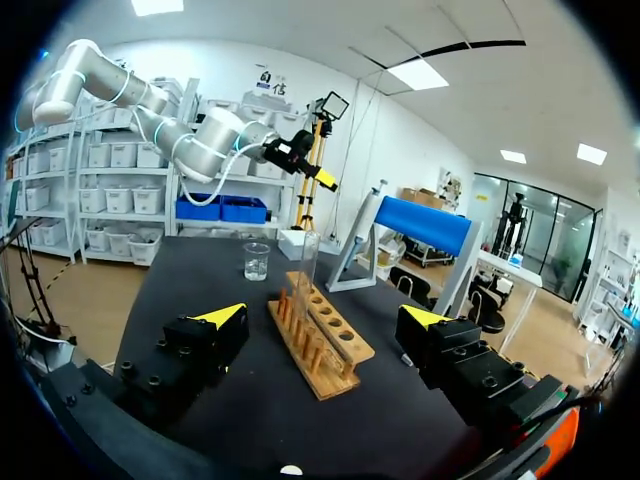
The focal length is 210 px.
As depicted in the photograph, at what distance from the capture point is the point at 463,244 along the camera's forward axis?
0.963ft

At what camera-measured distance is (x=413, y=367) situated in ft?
0.981

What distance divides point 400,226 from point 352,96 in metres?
2.834

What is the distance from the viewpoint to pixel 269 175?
181.4 cm

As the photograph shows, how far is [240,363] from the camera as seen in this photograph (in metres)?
0.259

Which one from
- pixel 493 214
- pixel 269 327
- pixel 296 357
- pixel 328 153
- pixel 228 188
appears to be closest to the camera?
pixel 296 357

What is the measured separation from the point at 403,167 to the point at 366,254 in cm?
181.5

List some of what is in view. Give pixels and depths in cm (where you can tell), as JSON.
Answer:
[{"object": "tube", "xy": [305, 264], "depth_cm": 26.7}, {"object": "rack", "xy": [320, 335]}]

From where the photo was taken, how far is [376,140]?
2.924 metres

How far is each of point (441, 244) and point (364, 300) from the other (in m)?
0.262

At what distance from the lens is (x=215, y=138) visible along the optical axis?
0.380m

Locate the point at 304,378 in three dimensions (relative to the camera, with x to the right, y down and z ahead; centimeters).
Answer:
(-2.9, 21.7, 26.0)

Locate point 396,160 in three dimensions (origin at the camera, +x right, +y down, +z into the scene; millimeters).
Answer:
(1204, -1216, 3231)

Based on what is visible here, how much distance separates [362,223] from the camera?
1.542 ft

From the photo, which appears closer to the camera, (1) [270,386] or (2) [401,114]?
(1) [270,386]

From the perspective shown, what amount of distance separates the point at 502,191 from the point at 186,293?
20.911 ft

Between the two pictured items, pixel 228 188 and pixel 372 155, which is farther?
pixel 372 155

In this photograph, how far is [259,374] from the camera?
0.249 meters
